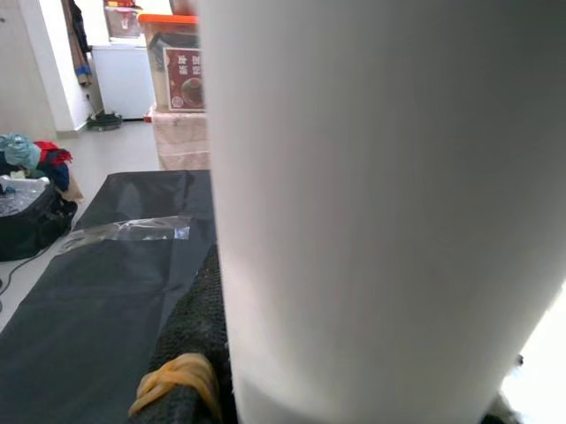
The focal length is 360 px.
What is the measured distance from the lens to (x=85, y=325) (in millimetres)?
342

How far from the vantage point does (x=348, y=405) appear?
0.06 metres

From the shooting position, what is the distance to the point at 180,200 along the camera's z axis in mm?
575

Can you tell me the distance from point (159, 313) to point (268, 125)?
35.5 cm

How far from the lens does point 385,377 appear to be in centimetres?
5.8

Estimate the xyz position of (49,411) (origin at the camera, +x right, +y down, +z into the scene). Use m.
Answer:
(-0.181, 0.155, 0.270)

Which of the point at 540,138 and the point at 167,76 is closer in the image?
the point at 540,138

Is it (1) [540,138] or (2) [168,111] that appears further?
(2) [168,111]

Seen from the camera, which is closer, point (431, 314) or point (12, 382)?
point (431, 314)

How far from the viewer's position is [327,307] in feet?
0.17

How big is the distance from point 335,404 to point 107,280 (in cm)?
39.9

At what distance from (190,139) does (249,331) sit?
1.10 m

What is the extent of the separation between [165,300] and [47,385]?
0.392 feet

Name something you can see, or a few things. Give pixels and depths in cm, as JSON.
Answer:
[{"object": "leg", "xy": [380, 213], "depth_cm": 4.6}]

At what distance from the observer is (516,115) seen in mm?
41

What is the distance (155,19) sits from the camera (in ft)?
3.26

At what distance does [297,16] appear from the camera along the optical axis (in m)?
0.04

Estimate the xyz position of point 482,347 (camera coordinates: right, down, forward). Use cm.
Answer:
(3.1, 2.2, 5.6)
